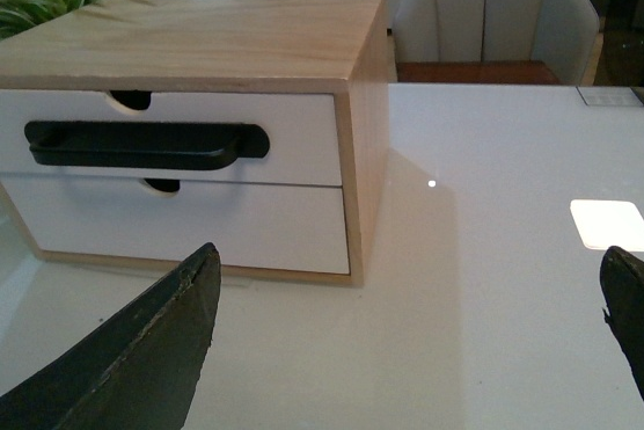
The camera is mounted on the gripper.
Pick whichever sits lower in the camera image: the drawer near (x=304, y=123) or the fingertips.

the fingertips

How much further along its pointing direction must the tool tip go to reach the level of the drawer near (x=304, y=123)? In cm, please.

roughly 22.7 centimetres

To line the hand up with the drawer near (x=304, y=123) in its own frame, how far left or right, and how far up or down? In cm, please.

left: 5.7 centimetres, down: 7.7 centimetres

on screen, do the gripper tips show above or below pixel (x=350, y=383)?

above

